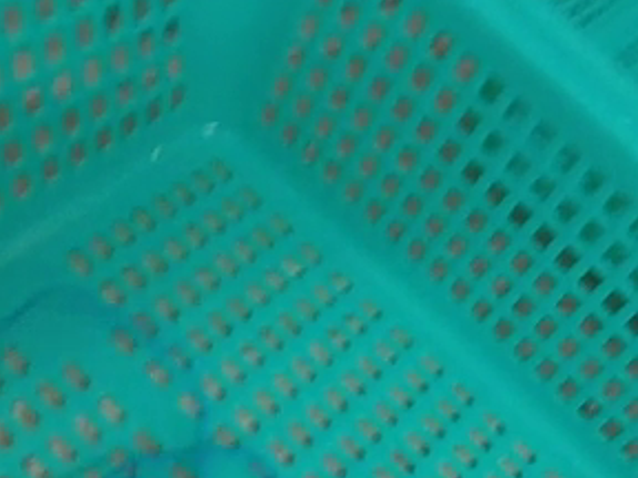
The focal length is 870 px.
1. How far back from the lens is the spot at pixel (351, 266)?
326 millimetres
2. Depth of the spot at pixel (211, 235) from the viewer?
319 millimetres
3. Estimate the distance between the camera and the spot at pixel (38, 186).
298 millimetres
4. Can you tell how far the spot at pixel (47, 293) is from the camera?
293 millimetres
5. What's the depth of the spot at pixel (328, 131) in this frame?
322 millimetres
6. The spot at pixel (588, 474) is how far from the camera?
299 millimetres
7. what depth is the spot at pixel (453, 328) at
317 millimetres
